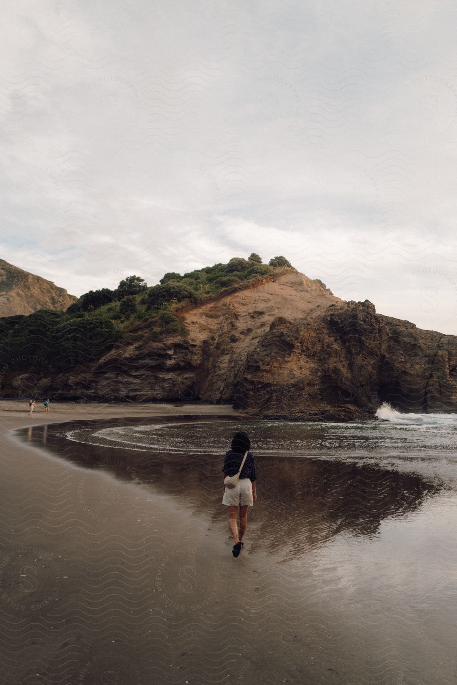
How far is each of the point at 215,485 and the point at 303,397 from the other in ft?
76.5

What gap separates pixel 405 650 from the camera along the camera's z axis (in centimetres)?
354

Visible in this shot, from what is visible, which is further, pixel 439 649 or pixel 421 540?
pixel 421 540

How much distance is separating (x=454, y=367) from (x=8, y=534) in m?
37.1

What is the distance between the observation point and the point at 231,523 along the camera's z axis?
585 centimetres

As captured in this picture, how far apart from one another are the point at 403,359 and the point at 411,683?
35397 millimetres

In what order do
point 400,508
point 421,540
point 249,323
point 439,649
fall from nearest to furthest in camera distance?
point 439,649
point 421,540
point 400,508
point 249,323

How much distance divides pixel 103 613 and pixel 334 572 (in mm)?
2720

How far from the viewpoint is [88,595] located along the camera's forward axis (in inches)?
169

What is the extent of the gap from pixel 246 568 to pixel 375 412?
30.7 metres

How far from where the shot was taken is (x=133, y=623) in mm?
3850

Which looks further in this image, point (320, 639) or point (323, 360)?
point (323, 360)

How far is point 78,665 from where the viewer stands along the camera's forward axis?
3.25 m

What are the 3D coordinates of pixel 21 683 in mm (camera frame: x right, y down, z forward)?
(-1509, 2483, 3066)

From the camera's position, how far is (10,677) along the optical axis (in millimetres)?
3117

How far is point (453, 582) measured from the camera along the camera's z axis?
488cm

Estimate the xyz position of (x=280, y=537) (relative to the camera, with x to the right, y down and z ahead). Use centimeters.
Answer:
(79, 295, 637)

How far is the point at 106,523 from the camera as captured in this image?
21.5 feet

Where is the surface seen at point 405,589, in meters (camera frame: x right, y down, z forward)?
(1.97, 2.75, 4.69)

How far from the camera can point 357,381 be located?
33750 mm

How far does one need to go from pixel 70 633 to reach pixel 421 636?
10.1 ft

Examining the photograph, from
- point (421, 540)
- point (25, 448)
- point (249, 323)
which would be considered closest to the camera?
point (421, 540)

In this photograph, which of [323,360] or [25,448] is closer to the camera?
[25,448]
